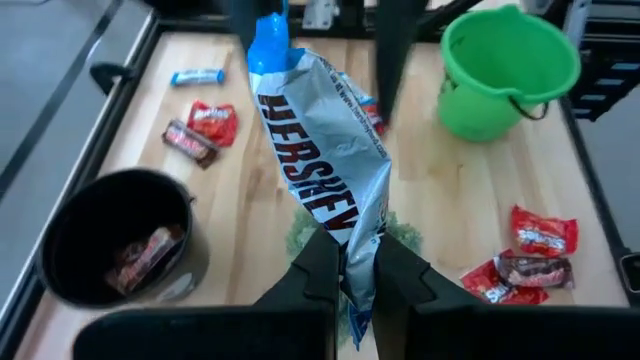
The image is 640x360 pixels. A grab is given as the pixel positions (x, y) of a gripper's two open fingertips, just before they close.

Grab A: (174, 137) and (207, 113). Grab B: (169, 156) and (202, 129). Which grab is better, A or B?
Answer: B

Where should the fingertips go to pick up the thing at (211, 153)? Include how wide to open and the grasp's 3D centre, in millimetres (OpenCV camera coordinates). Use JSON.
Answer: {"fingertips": [[177, 157], [202, 133]], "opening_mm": 54, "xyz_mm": [-203, -58, 495]}

